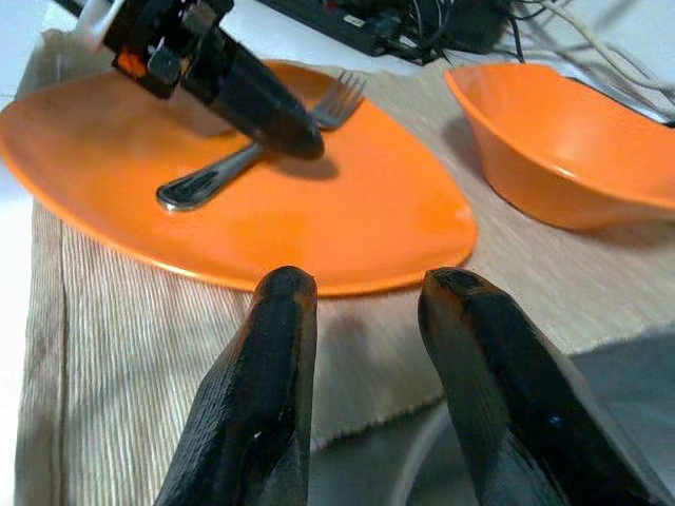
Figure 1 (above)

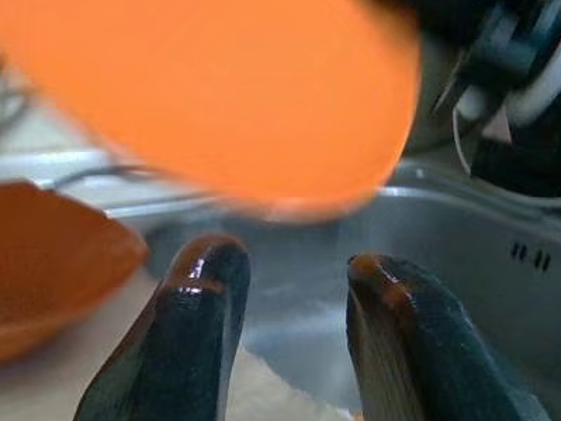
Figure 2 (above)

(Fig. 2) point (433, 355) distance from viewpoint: 6.7 cm
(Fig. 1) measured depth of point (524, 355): 6.5 cm
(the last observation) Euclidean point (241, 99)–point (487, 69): 11.9 cm
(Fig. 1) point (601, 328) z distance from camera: 19.2 cm
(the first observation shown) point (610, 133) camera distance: 31.6 cm
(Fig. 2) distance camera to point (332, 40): 24.3 cm
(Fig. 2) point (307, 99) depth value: 21.7 cm
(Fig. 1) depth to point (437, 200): 23.4 cm
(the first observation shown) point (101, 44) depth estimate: 17.8 cm
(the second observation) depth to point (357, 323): 9.5 cm
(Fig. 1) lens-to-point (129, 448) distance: 10.7 cm
